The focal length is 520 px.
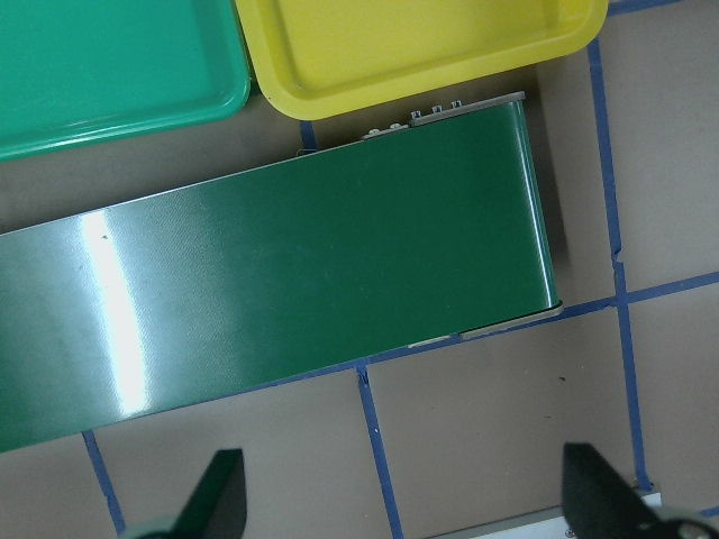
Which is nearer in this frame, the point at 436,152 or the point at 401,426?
the point at 436,152

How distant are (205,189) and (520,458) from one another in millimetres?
368

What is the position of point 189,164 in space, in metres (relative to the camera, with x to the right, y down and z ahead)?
(-0.137, -0.084, 0.416)

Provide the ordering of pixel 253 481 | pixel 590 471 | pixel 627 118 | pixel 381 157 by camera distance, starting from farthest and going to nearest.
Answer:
pixel 253 481 > pixel 627 118 > pixel 381 157 > pixel 590 471

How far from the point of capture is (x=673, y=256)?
1.496 feet

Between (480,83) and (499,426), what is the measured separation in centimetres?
30.0

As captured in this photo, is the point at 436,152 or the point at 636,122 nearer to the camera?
the point at 436,152

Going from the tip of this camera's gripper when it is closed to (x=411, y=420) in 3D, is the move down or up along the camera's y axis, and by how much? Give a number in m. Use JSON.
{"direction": "down", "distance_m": 0.079}

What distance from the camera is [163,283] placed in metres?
0.364

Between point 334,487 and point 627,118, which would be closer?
point 627,118

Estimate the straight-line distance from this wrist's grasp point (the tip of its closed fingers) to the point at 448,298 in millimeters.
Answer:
225

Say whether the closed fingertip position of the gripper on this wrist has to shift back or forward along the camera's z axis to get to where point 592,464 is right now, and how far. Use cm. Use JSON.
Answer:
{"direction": "back", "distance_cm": 3.0}

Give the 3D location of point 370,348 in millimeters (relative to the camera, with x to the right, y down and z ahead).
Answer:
(6, 57, 378)

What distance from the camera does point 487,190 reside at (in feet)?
1.193

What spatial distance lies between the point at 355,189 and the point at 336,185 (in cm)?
1.3

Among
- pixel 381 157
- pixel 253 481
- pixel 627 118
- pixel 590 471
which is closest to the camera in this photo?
pixel 590 471

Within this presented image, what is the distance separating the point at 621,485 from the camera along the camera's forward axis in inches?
4.70

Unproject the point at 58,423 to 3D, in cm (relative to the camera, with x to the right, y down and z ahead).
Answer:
(-21.9, 11.1, 37.6)

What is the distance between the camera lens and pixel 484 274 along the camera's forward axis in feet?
1.227

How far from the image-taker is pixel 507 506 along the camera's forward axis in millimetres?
497

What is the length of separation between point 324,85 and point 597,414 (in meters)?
0.379

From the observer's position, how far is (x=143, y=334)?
0.369 m

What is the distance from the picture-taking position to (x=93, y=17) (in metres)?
0.388

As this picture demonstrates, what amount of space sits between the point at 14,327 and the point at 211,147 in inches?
7.53

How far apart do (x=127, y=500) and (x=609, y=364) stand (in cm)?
45.2

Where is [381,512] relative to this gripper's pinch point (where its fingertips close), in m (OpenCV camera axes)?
(0.006, 0.170, 0.328)

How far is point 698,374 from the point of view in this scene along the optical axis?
481mm
